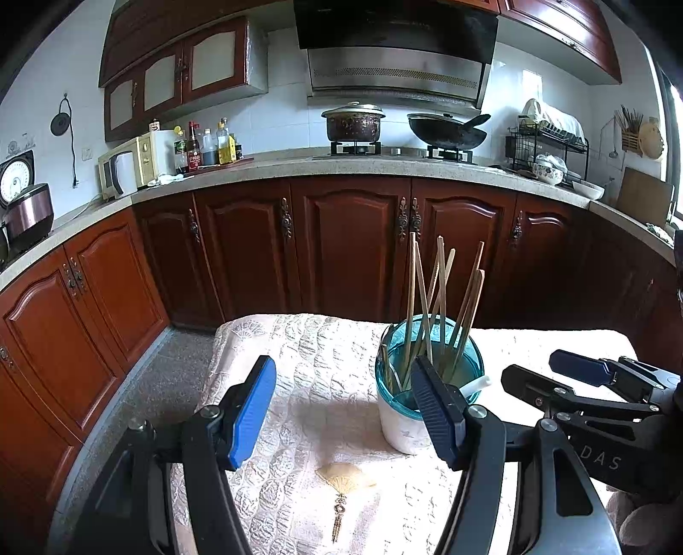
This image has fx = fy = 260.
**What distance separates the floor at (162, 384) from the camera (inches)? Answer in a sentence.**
The distance from the camera to the floor at (162, 384) is 37.6 inches.

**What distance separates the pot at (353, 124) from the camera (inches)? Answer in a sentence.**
The distance from the camera to the pot at (353, 124) is 32.9 inches.

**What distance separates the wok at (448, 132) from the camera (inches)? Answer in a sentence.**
The distance from the camera to the wok at (448, 132) is 31.4 inches.

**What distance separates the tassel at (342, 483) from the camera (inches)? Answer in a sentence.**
The distance from the camera to the tassel at (342, 483) is 9.9 inches.

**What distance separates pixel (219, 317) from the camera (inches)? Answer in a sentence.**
The distance from the camera to pixel (219, 317) is 46.0 inches.

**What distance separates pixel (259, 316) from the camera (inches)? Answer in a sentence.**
The distance from the camera to pixel (259, 316) is 18.2 inches.

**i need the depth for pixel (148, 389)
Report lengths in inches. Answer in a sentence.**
Seen from the camera, pixel (148, 389) lies at a depth of 36.1 inches.

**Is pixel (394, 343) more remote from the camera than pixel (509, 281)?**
No.

